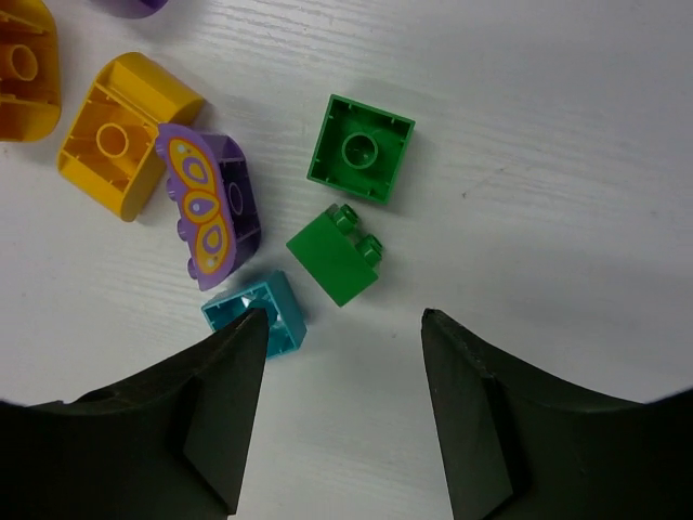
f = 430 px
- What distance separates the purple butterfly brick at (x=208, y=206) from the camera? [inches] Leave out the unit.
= 6.1
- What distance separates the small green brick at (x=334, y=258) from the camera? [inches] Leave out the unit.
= 6.2
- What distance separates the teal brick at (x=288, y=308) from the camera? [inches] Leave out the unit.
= 7.1
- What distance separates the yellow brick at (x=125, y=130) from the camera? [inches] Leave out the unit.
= 6.4
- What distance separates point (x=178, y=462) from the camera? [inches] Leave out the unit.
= 2.9
